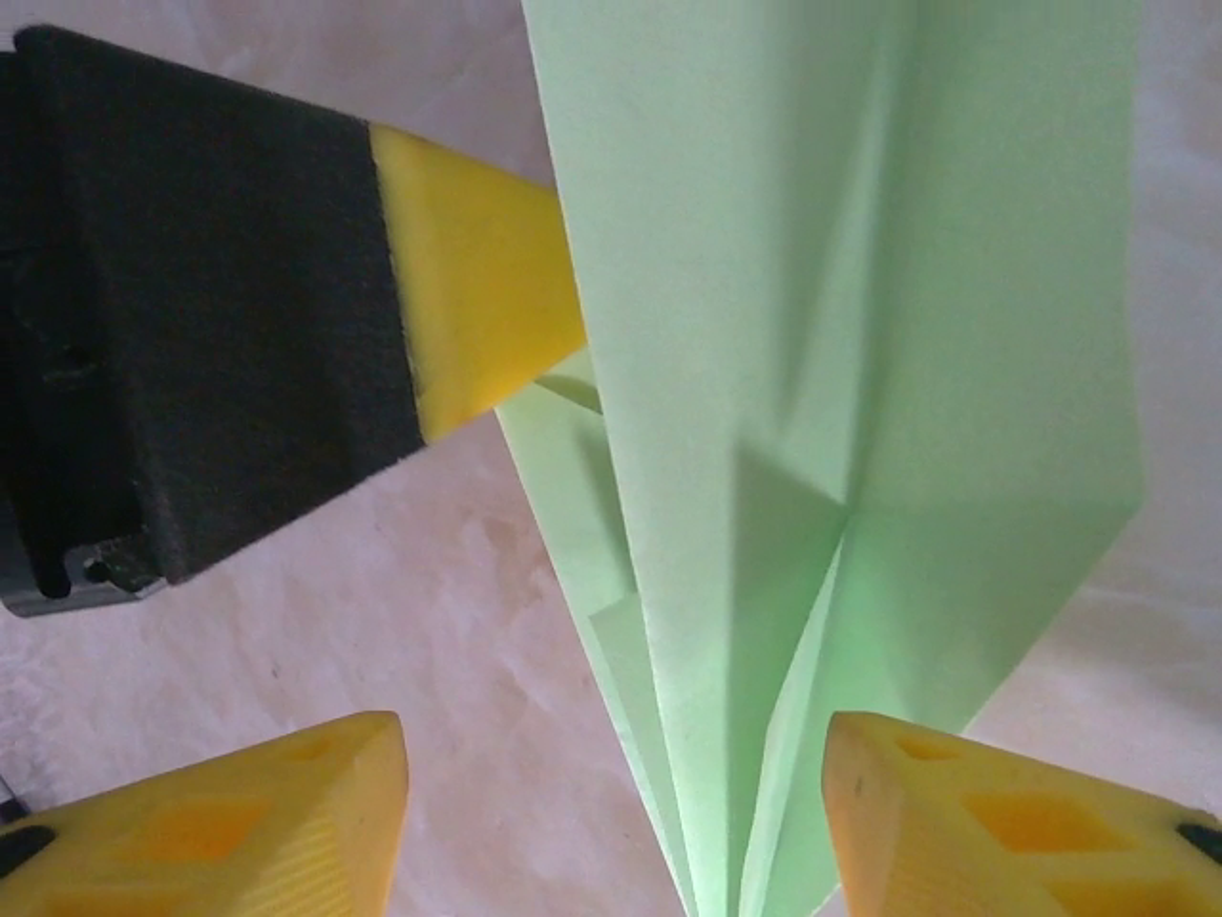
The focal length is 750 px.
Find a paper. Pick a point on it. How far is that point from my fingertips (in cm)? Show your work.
Where the fingertips would meet: pixel (616, 750), depth ~ 9.3 cm
Paper: pixel (846, 214), depth ~ 11.4 cm
Ahead = object depth - fingertip depth = 11.4 - 9.3 = 2.1 cm
Right of the fingertips ~ 3.5 cm
Down from the fingertips ~ -7.4 cm
Distance = sqrt(ahead**2 + right**2 + down**2) = sqrt(2.1**2 + 3.5**2 + (-7.4)**2) = 8.5 cm
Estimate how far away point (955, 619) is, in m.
0.115
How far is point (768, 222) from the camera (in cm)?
11.3
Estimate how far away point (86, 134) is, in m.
0.071
